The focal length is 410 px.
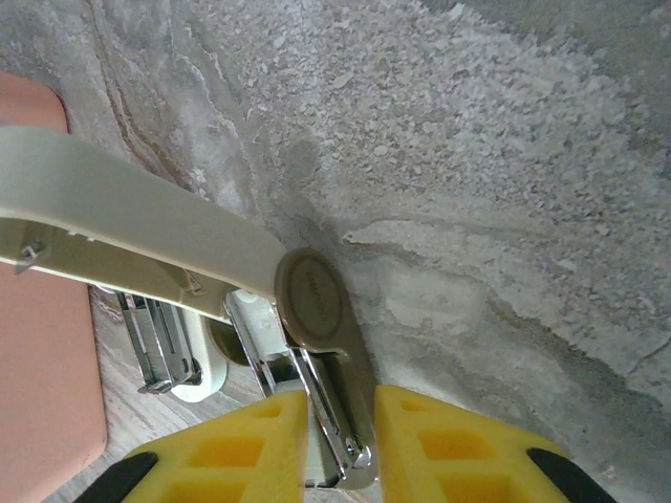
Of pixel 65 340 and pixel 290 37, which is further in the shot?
pixel 65 340

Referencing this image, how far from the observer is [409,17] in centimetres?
9.2

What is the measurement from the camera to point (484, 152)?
88 millimetres

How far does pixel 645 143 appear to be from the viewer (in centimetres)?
7.4

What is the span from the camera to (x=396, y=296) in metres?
0.104

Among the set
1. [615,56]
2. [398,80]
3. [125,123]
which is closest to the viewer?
[615,56]

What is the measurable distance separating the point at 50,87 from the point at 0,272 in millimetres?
79

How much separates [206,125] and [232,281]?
6.7 cm

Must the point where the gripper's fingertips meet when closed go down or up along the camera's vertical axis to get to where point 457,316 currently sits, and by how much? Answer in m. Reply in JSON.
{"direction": "up", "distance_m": 0.020}

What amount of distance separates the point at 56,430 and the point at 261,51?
162 millimetres

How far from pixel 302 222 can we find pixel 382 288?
2.9cm

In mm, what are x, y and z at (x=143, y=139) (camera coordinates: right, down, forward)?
(-68, -39, 143)

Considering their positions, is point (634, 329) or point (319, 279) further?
point (319, 279)

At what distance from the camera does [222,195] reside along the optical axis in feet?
0.420

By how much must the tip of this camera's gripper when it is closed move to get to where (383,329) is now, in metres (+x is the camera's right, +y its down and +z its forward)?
(0.011, -0.015, 0.014)

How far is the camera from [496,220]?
3.51 inches

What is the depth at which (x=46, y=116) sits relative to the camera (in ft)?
0.509

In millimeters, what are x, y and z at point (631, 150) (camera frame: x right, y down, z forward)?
(55, -19, 75)

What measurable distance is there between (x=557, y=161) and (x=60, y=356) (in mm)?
183

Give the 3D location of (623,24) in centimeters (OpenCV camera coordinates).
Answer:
(5.2, -4.1, 7.3)

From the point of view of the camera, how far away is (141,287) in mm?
85

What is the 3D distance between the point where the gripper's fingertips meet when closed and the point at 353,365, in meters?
0.012

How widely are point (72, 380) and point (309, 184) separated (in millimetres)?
136

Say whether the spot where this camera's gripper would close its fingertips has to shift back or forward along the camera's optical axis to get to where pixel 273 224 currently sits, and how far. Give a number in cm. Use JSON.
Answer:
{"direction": "forward", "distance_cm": 2.7}

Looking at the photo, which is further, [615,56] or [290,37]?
[290,37]

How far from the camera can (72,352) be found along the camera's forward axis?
0.166m

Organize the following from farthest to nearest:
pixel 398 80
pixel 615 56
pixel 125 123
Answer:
pixel 125 123, pixel 398 80, pixel 615 56
